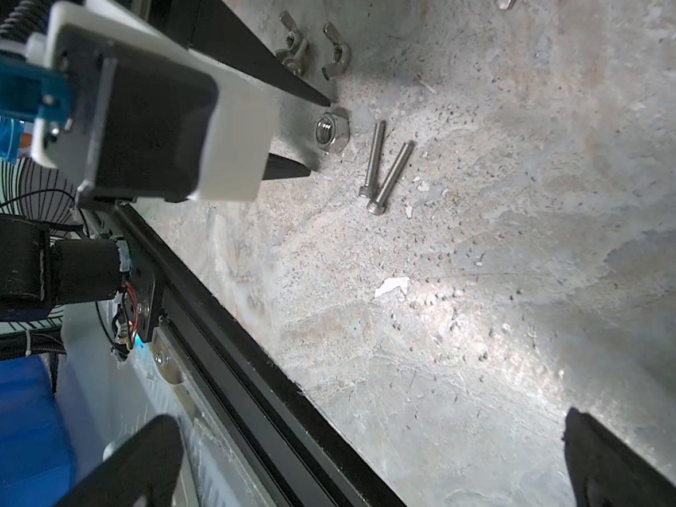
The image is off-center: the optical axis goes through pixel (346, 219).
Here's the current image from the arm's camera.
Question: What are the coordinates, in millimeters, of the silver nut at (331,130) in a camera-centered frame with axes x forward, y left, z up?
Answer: (219, 17, 46)

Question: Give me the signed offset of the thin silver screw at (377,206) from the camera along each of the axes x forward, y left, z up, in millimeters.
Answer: (189, -8, 4)

